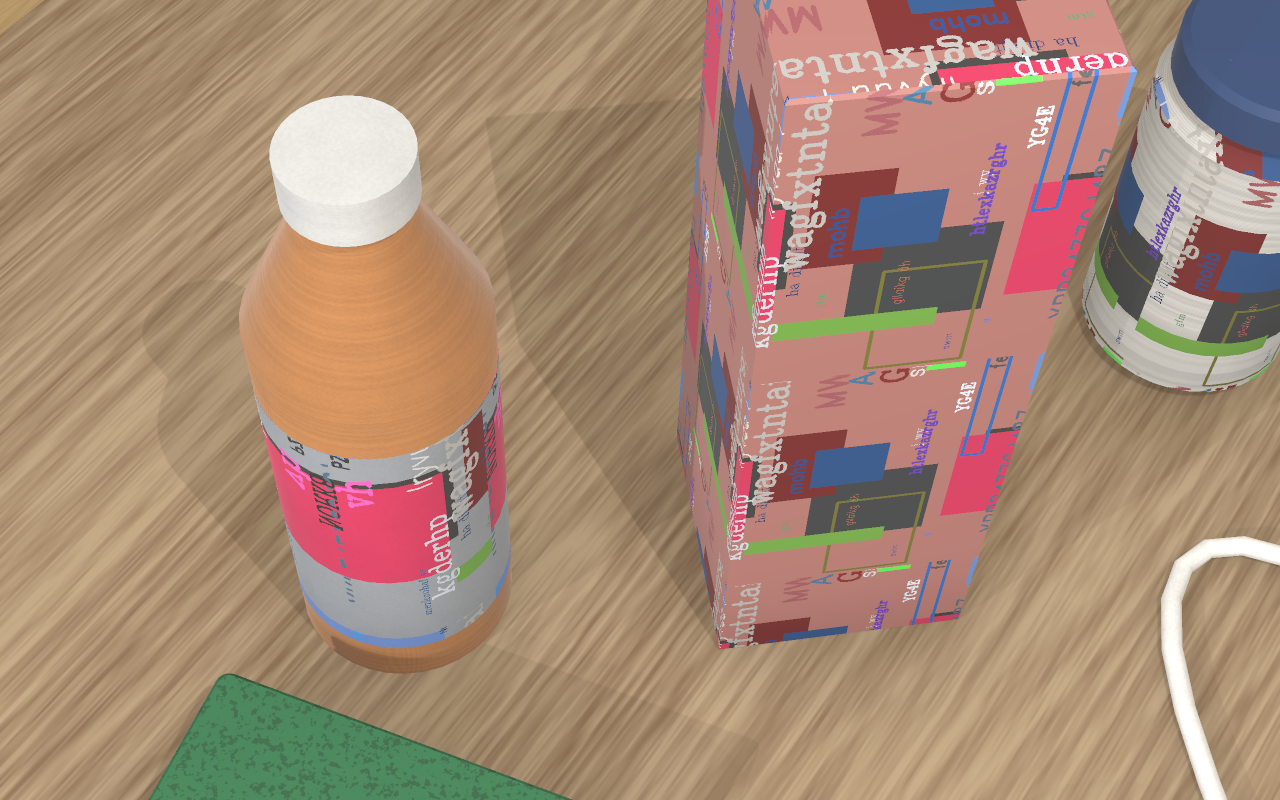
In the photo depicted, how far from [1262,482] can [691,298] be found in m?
0.185

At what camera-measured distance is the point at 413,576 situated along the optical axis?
48.0 cm

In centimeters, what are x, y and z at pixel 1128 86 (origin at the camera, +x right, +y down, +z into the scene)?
(9.2, -5.9, 36.4)

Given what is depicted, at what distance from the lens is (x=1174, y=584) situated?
53.7 cm

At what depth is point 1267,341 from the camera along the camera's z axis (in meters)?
0.561

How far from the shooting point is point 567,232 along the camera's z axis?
612 mm

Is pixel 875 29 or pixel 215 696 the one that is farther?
pixel 215 696

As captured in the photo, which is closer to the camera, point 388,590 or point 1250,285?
point 388,590

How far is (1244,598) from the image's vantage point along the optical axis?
541mm

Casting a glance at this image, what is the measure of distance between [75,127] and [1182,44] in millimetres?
350

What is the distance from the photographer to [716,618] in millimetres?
526

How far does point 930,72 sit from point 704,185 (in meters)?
0.109

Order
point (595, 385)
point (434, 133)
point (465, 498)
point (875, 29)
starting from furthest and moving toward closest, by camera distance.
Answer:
point (434, 133) > point (595, 385) > point (465, 498) > point (875, 29)

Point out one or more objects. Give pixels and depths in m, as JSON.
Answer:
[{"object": "box", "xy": [877, 289], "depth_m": 0.404}]

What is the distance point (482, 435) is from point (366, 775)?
9.2 centimetres

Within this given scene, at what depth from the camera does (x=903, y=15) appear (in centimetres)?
36.7

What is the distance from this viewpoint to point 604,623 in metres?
0.532

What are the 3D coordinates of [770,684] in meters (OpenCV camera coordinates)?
(0.035, 0.077, 0.522)
